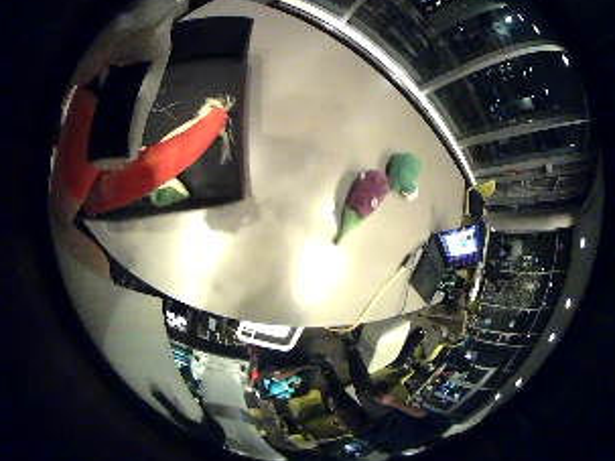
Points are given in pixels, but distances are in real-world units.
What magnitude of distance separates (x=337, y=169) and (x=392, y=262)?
0.383 metres

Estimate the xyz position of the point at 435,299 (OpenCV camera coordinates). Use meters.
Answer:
(0.756, 0.488, 0.730)

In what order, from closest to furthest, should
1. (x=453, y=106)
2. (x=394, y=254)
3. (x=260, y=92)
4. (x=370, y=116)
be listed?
(x=260, y=92), (x=370, y=116), (x=394, y=254), (x=453, y=106)

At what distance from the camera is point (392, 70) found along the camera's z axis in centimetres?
80.1

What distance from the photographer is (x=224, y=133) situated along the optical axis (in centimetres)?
24.4

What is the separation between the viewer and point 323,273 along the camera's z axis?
0.399 meters

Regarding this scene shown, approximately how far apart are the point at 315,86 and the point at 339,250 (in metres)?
0.468

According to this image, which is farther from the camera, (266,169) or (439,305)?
(439,305)

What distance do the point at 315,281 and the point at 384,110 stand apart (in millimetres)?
617

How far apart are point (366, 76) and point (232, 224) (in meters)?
0.667

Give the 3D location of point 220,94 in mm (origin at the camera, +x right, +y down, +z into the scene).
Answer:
(-207, -277, 219)

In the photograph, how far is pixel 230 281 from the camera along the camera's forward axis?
32.0 centimetres

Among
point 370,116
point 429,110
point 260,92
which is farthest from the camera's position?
point 429,110

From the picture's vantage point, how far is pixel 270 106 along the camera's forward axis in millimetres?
276

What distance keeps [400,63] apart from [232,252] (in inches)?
96.86

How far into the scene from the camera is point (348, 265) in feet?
1.388

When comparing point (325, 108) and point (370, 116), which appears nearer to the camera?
point (325, 108)

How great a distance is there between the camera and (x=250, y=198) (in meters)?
0.307

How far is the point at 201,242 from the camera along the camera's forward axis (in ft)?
0.942

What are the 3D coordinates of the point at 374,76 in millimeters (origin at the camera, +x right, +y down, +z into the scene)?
(259, -594, 355)

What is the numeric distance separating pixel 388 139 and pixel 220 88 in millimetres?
537

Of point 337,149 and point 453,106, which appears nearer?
point 337,149

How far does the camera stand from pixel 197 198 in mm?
261
